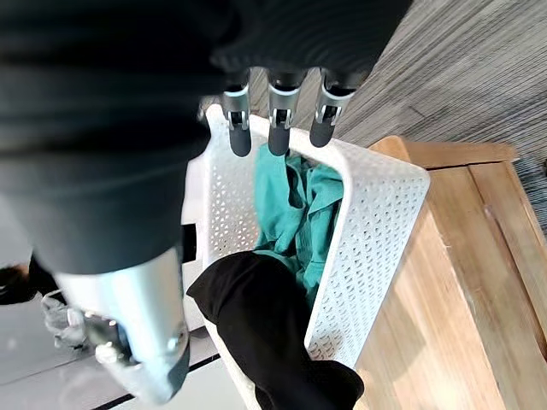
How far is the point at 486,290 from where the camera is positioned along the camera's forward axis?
30.4cm

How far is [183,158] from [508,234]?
51.7 centimetres

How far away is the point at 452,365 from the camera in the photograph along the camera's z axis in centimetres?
29.0

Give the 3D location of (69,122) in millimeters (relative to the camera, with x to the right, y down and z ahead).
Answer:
(-44, -21, 57)

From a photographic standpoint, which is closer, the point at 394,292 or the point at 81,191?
the point at 81,191

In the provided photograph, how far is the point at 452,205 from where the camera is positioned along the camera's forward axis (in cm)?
32.8

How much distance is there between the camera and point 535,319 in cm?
35.1

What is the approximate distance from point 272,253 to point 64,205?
294 mm

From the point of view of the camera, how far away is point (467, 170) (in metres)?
0.40

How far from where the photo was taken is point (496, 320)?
0.967 ft

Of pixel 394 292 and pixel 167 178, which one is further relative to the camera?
pixel 394 292

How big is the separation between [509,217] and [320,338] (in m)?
0.41

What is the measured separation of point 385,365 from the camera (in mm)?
360

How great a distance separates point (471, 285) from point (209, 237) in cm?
35.0

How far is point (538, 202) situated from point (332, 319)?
70.2cm

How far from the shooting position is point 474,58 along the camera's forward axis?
0.66 metres

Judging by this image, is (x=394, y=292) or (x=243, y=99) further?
(x=394, y=292)

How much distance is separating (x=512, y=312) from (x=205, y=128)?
17.12 inches

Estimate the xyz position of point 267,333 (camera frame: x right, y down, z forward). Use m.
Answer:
(0.000, 0.123, 0.267)

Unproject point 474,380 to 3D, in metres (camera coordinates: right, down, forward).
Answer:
(0.225, 0.179, 0.274)

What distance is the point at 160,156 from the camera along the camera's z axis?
7.1 cm

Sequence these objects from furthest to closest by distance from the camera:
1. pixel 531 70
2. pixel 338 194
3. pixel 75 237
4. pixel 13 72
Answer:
pixel 531 70 > pixel 338 194 > pixel 75 237 > pixel 13 72

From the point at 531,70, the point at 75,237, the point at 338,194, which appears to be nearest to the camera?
the point at 75,237
